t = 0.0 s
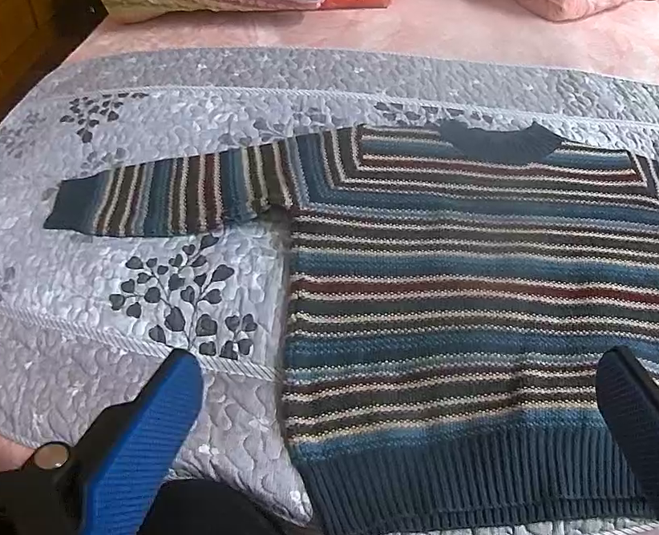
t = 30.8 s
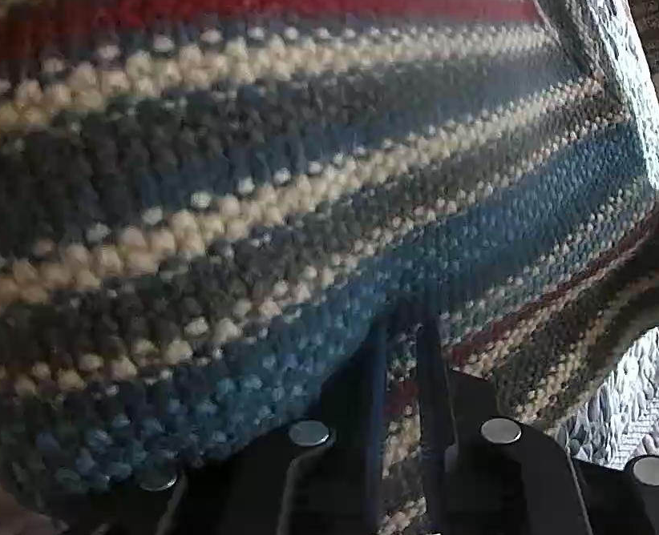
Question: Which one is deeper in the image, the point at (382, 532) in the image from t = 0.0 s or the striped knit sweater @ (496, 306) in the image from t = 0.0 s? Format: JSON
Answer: {"estimate": "striped knit sweater @ (496, 306) in the image from t = 0.0 s"}

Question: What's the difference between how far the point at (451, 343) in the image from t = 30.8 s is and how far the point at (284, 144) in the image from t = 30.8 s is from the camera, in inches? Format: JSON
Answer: {"estimate_in": 1.4}

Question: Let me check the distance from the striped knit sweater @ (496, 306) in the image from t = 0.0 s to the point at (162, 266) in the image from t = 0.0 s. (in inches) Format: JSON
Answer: {"estimate_in": 15.7}

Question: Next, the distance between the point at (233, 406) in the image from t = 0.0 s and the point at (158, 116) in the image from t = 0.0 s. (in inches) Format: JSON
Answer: {"estimate_in": 21.1}

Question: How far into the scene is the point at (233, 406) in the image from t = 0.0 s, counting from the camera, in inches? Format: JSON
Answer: {"estimate_in": 18.7}

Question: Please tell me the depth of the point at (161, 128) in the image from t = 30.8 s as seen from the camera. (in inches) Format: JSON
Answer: {"estimate_in": 3.0}

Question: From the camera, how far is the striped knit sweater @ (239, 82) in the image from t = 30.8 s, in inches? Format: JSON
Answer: {"estimate_in": 3.4}

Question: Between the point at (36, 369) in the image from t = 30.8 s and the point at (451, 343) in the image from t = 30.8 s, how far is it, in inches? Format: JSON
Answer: {"estimate_in": 3.9}

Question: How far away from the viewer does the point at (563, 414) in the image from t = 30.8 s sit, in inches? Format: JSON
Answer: {"estimate_in": 6.2}

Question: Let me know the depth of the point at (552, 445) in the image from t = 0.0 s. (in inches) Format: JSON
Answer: {"estimate_in": 16.3}

